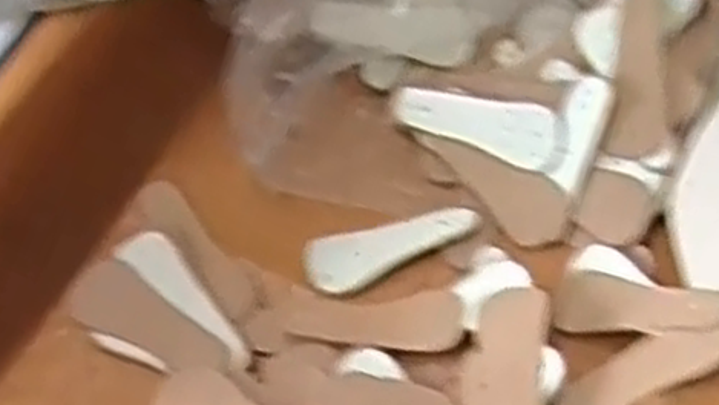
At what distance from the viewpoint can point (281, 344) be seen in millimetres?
383

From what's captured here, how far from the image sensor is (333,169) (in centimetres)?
43.1

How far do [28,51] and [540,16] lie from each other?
0.182 meters

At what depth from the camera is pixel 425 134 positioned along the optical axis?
1.389 feet

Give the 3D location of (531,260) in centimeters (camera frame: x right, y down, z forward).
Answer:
(6.1, 2.0, 40.7)

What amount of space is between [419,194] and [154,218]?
9.5 centimetres

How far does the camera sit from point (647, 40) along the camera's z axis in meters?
0.407

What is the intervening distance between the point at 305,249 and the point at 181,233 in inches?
1.70

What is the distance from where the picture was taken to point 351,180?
430mm

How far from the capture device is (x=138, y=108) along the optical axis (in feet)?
1.373

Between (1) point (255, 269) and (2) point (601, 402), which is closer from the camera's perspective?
(2) point (601, 402)

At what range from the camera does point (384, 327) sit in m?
0.386

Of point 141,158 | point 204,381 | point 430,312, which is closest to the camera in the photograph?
point 204,381

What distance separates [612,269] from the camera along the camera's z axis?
0.396 m

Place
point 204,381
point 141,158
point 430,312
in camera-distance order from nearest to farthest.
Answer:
point 204,381, point 430,312, point 141,158

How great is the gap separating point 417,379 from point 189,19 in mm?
154

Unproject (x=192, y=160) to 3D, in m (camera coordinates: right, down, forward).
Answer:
(-0.061, -0.015, 0.434)

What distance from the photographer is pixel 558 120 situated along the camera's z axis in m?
0.402

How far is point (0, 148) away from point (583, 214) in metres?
0.193

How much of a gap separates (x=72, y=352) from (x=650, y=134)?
21.0 cm

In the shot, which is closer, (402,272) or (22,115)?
(22,115)

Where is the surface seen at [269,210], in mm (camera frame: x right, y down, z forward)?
(-32, 3, 420)

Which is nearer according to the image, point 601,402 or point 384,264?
point 601,402
